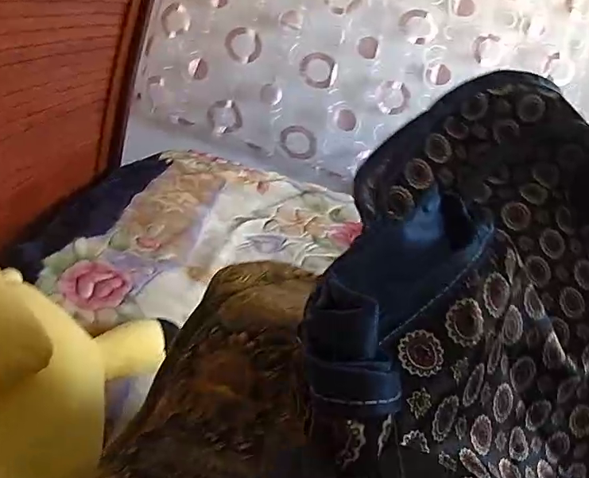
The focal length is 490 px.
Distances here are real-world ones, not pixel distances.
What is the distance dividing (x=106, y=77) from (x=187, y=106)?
1048 millimetres

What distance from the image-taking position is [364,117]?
193.7cm

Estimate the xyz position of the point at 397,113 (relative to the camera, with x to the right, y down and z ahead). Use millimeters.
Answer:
(399, -511, 1910)

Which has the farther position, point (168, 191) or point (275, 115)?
point (275, 115)

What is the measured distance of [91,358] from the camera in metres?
0.393

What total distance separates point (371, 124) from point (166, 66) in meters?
0.893

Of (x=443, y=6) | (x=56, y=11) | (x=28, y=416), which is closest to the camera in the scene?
(x=28, y=416)

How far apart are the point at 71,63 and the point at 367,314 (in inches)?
35.79

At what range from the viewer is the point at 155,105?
2.024m

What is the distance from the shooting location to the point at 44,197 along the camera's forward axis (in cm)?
86.7

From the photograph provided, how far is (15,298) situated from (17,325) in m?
0.025

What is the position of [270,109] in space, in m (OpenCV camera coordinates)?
(-0.104, -0.531, 1.972)

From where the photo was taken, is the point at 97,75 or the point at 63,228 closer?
the point at 63,228

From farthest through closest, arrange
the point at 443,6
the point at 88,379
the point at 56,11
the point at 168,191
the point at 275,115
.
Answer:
1. the point at 275,115
2. the point at 443,6
3. the point at 168,191
4. the point at 56,11
5. the point at 88,379

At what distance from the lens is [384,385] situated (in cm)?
9.7

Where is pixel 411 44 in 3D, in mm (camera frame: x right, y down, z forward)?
(434, -771, 1793)

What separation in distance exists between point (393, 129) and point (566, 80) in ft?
2.508

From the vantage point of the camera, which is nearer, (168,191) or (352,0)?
(168,191)

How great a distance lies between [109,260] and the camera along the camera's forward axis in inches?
27.25

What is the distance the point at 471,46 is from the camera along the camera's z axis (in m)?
1.758

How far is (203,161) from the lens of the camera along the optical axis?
1.254 m

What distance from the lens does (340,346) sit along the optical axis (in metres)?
0.101
